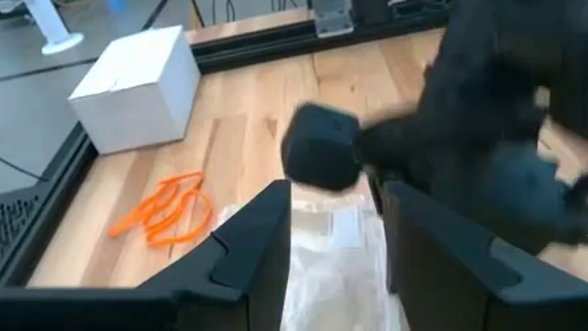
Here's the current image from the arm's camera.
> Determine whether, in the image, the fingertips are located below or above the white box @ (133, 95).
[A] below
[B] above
A
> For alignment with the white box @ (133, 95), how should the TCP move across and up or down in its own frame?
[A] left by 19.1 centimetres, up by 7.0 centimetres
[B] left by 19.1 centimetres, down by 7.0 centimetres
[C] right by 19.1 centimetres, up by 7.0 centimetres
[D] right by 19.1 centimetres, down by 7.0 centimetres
B
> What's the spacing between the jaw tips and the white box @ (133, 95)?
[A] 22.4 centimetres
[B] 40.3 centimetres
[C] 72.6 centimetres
B
